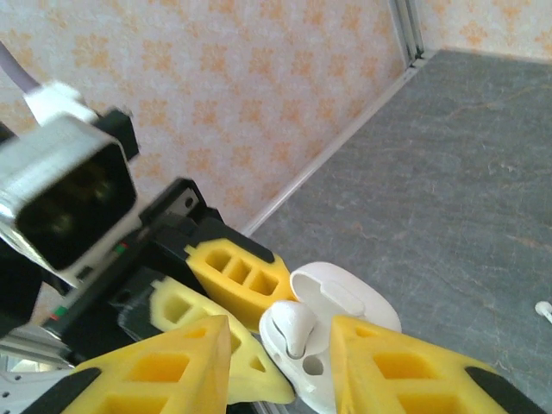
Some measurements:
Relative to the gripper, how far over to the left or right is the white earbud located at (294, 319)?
right by 5mm
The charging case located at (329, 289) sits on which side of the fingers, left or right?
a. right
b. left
a. right
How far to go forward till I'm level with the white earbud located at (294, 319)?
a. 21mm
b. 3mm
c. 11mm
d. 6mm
a. 21mm
